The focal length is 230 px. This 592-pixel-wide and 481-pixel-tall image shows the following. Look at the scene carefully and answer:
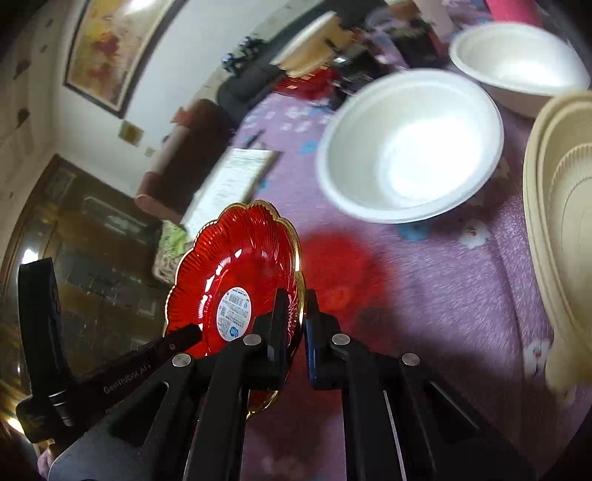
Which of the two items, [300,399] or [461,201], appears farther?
[300,399]

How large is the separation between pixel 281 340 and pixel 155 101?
7.273 feet

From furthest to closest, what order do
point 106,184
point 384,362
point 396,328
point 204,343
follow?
point 106,184, point 204,343, point 396,328, point 384,362

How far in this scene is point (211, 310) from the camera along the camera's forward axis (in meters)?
0.189

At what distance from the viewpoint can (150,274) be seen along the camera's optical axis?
267.4 centimetres

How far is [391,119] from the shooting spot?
15.5 cm

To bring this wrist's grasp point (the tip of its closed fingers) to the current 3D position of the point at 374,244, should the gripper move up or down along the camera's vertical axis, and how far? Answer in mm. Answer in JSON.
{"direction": "up", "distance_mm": 35}

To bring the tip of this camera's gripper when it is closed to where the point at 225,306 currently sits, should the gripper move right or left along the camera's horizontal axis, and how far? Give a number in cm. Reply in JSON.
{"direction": "left", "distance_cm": 5.8}

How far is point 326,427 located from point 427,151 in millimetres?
211

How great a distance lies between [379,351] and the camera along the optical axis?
12.0 cm

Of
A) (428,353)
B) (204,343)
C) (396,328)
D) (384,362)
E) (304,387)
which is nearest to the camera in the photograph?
(384,362)

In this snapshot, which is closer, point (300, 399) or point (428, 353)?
point (428, 353)

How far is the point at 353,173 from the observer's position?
158 mm

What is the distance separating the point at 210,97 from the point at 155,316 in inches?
105.83

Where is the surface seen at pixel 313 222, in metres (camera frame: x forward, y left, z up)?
(0.206, -0.018, 0.018)

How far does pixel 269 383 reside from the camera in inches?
2.65

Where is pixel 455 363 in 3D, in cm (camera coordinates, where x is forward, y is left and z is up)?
(8.4, -8.6, -6.4)

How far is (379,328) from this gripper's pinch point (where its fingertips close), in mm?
55

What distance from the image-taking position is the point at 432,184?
13.3cm

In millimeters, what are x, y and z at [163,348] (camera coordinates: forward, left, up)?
(129, 92, -75)

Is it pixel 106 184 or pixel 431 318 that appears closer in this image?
pixel 431 318

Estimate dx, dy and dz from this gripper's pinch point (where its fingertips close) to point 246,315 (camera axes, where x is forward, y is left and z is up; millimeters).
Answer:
(36, 36, -19)

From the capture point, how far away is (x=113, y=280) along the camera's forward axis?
7.354 feet

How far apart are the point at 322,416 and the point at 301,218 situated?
6.83 inches

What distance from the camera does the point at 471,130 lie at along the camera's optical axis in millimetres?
100

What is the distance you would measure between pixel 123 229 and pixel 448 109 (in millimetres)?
3401

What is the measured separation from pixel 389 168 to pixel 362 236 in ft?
0.196
